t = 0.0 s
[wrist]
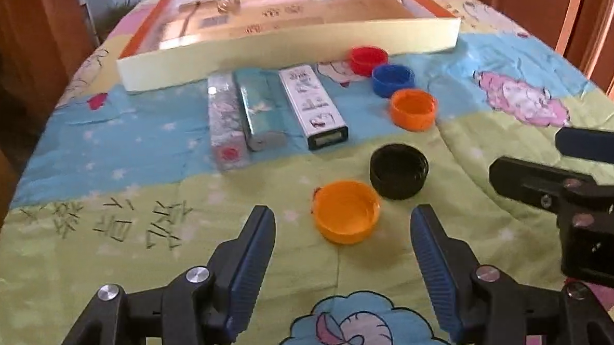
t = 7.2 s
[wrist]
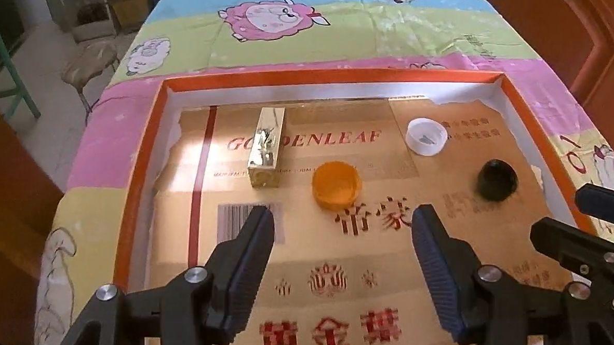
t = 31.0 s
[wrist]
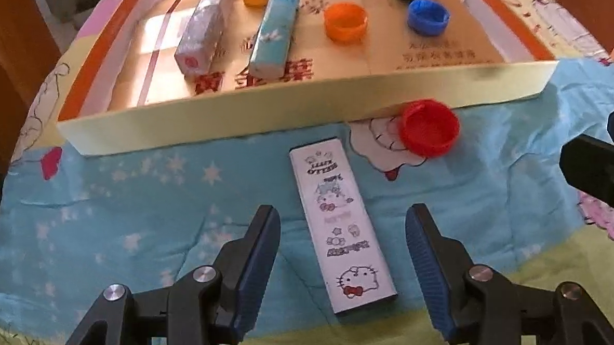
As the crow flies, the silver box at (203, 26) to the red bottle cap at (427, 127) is 15 cm.
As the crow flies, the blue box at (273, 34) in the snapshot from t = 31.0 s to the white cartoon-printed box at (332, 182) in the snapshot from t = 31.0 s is 11 cm.
